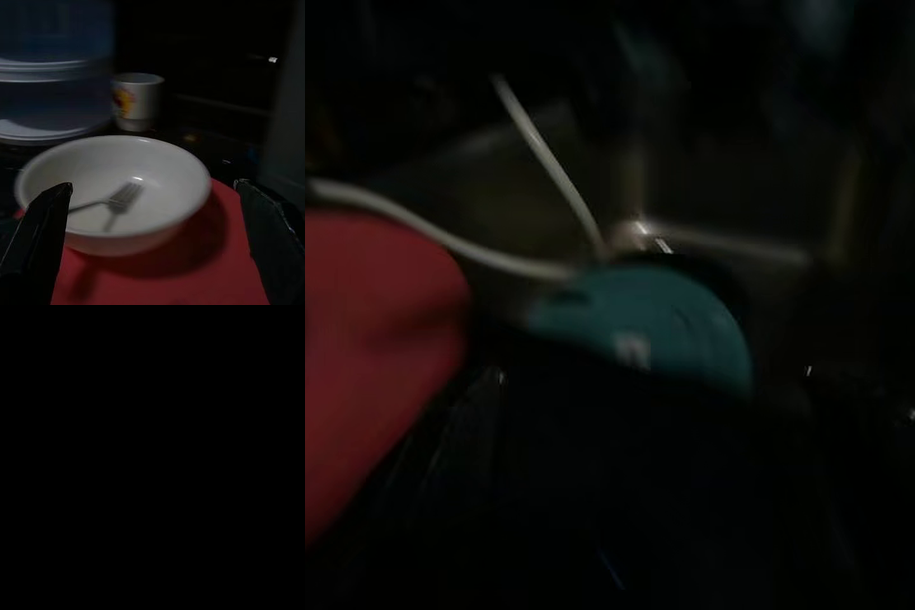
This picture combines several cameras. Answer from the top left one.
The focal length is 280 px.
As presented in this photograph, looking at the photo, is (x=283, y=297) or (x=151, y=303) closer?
(x=283, y=297)

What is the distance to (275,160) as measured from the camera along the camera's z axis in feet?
1.020

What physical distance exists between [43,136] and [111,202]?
7.93 inches

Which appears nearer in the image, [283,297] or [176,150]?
[283,297]

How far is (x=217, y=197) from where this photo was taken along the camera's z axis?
278mm

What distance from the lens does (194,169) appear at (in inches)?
9.73

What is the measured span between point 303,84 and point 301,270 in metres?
0.238

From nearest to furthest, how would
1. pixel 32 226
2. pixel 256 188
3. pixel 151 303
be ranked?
pixel 32 226 < pixel 256 188 < pixel 151 303

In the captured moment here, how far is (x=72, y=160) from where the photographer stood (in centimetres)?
27.6

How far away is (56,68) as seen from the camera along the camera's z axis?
379mm

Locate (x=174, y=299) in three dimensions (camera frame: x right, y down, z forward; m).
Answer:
(0.013, 0.091, 0.177)

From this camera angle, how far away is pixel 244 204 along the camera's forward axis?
0.104 m

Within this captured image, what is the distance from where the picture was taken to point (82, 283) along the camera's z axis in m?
0.183

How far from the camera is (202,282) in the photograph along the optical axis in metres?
0.190

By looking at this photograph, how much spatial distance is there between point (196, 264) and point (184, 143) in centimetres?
24.4

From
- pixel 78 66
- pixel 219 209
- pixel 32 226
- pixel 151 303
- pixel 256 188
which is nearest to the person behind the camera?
pixel 32 226

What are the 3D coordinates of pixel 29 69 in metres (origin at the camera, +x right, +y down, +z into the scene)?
(-0.169, -0.113, 0.374)

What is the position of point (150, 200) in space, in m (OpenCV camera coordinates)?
(-0.002, 0.043, 0.259)

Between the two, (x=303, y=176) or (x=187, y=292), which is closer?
(x=187, y=292)

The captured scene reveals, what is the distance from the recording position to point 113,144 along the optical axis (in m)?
0.300

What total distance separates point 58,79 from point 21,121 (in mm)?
107

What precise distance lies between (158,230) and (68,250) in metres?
0.073

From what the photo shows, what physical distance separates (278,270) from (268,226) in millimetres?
12
